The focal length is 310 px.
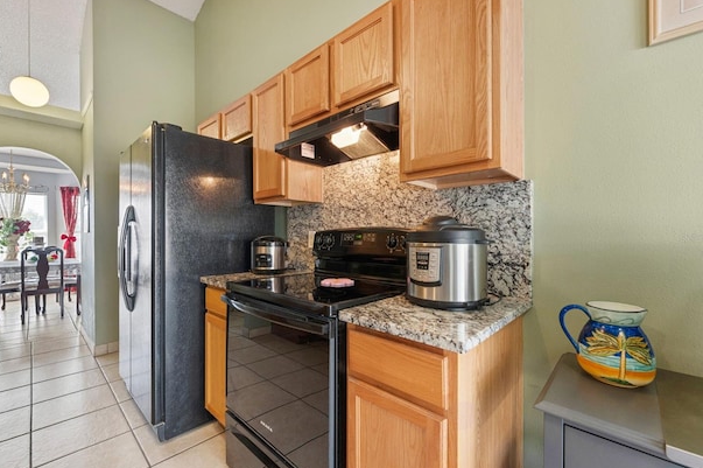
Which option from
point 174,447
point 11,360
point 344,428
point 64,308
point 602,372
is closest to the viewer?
point 602,372

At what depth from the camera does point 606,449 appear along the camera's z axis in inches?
27.7

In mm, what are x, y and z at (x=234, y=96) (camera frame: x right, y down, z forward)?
(-1129, -1328, 2978)

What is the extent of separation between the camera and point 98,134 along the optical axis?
3094 mm

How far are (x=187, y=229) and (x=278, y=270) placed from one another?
614 mm

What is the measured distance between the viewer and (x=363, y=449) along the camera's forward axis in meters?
1.02

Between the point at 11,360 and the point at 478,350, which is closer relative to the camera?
the point at 478,350

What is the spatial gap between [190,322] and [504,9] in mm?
2178

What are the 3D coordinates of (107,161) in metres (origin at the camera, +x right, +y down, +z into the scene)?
(-2.51, -0.74, 3.15)

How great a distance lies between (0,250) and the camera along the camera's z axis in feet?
20.5

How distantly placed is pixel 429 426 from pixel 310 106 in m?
1.58

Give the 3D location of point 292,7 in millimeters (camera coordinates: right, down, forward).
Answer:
(-453, -1714, 2350)

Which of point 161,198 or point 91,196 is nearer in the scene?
point 161,198

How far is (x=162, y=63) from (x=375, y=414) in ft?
13.8

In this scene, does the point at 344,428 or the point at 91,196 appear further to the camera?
the point at 91,196

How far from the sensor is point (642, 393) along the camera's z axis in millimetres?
828

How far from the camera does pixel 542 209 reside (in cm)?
123

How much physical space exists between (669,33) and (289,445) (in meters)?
1.95

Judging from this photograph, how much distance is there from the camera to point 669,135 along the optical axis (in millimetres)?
986

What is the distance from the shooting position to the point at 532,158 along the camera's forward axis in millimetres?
1251

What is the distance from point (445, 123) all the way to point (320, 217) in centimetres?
118

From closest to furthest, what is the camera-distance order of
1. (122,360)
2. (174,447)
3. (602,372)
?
(602,372) < (174,447) < (122,360)

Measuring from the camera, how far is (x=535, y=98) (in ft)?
4.09
